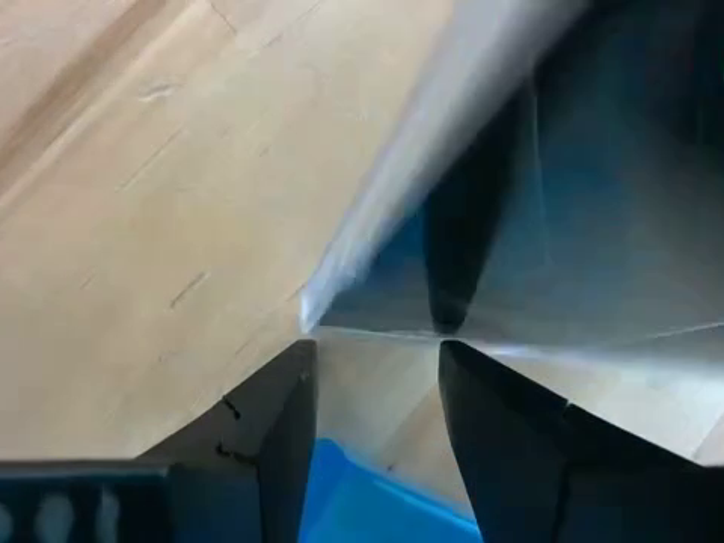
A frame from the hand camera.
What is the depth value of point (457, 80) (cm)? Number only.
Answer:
13.7
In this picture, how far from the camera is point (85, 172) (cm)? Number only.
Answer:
11.2
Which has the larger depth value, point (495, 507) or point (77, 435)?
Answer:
point (77, 435)
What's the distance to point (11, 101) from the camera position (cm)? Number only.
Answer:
10.6
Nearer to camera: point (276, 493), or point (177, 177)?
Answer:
point (276, 493)
